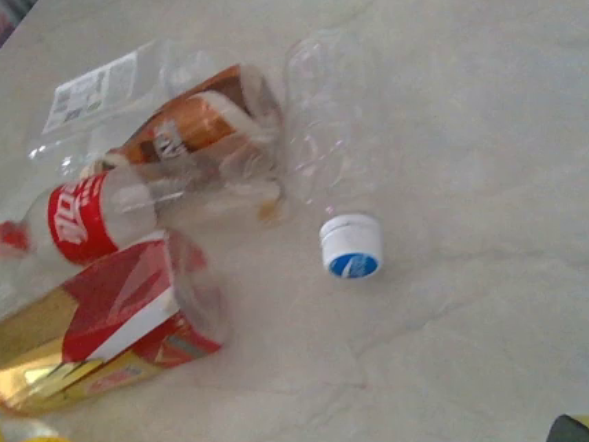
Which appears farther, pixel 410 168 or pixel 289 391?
pixel 410 168

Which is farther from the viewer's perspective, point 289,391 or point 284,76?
point 284,76

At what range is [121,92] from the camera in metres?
0.42

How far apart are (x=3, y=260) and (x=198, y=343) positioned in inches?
6.62

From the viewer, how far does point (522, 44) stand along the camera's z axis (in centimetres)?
35.9

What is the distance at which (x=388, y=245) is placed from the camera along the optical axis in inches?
12.26

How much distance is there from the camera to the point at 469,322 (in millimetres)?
268

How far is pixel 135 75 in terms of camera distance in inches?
16.83

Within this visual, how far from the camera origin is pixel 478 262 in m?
0.28

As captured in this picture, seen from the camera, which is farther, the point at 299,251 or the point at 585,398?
the point at 299,251

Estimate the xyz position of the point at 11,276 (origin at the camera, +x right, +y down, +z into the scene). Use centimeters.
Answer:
(-18.8, 3.7, 34.8)

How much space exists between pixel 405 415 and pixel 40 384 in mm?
195

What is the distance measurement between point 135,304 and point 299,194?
0.346 feet

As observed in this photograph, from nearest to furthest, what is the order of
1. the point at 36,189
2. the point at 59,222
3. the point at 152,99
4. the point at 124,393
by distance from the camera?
1. the point at 124,393
2. the point at 59,222
3. the point at 152,99
4. the point at 36,189

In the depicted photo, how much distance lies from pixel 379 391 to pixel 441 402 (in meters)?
0.03

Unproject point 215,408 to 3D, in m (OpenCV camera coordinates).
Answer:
(-0.044, 0.104, 0.294)

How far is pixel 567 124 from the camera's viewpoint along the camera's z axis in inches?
12.27

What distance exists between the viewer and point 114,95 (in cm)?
42.2

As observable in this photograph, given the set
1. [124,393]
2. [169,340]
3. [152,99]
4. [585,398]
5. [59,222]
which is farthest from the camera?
[152,99]

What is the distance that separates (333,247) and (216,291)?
0.09 m

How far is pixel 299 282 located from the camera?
1.049 ft

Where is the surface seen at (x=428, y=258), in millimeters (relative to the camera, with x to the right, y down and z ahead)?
(73, 20, 297)

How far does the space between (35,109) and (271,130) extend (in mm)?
361
